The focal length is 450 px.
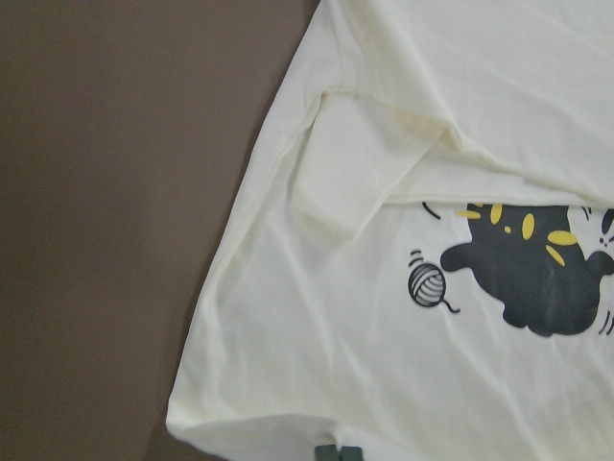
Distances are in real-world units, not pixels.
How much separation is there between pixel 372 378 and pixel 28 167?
247mm

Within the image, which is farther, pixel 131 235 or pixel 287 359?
pixel 287 359

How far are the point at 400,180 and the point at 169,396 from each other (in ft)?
0.68

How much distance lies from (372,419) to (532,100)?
26.8 centimetres

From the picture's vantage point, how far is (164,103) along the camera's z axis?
27.0 centimetres

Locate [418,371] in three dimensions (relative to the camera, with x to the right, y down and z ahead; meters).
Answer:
(0.077, 0.096, 0.310)

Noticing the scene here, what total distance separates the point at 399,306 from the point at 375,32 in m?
0.19

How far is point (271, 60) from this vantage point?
0.949ft

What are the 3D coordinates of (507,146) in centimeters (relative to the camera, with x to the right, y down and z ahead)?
(15.0, -6.5, 33.6)

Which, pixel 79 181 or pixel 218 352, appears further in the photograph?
pixel 218 352

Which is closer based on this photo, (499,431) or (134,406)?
(134,406)

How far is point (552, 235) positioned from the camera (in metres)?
0.35

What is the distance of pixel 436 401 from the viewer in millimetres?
313

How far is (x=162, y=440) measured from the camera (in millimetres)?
267

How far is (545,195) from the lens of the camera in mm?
345

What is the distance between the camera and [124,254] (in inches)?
10.37

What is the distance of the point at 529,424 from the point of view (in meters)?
0.33

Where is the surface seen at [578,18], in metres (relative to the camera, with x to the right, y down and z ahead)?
(0.222, -0.176, 0.364)

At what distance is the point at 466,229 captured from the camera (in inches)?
13.04

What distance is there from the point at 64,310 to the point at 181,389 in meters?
0.08

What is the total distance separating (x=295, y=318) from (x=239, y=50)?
0.17 meters
